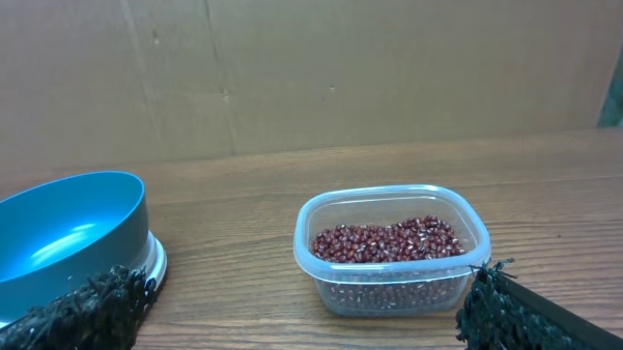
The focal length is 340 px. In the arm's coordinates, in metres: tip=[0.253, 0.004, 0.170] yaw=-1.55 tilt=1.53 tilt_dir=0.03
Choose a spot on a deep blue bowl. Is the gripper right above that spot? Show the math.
Deep blue bowl: at (57, 235)
Going straight down, the gripper lands: below the picture
Error right in the picture ~ -0.294 m
Error up in the picture ~ 0.219 m
Picture right, in the arm's axes = (cos(yaw), sin(yaw)) = (cos(-1.55), sin(-1.55)) = (0.021, -1.000)
Picture up, in the arm's axes = (-sin(yaw), cos(yaw)) = (1.000, 0.021)
Move = error right * picture right + error up * picture up = -0.294 * (0.021, -1.000) + 0.219 * (1.000, 0.021) = (0.213, 0.299) m
Target = tip + move = (0.253, 0.004) + (0.213, 0.299) = (0.466, 0.303) m
Distance to move = sqrt(0.213**2 + 0.299**2) = 0.367 m
Lined up (within 0.02 m)? 0.367 >= 0.02, so no
